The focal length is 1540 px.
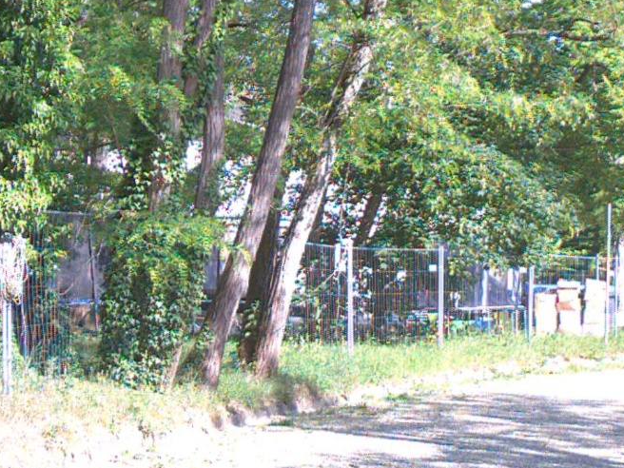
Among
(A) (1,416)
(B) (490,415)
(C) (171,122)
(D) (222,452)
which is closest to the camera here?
(A) (1,416)

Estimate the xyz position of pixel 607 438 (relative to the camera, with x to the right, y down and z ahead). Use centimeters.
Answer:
(293, 194, 1565)

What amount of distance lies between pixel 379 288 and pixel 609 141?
1787 cm

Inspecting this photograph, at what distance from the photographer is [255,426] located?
16.7 metres

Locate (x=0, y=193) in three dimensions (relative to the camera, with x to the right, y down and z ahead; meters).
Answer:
(-2.76, -0.34, 13.49)

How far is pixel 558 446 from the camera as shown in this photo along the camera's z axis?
48.3 feet

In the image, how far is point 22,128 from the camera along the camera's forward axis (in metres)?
13.3

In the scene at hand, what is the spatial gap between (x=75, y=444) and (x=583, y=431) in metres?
5.68

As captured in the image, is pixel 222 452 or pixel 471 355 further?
pixel 471 355

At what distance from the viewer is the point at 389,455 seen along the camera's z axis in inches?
542

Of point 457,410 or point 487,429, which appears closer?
point 487,429

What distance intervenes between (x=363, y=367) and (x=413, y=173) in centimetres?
641

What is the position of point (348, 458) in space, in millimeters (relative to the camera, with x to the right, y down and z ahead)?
(309, 1852, 13307)

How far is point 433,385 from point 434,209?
5795 millimetres

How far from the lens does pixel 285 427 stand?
16.3 metres

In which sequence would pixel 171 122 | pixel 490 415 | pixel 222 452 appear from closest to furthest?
pixel 222 452 → pixel 171 122 → pixel 490 415

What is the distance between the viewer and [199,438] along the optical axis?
1566 centimetres

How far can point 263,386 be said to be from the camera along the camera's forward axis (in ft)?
59.2

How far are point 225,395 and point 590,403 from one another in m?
5.14

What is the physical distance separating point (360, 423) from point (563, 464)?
3.77 meters

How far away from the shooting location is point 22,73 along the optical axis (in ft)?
43.6

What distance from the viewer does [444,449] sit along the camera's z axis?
46.6ft

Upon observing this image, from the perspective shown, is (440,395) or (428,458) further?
(440,395)
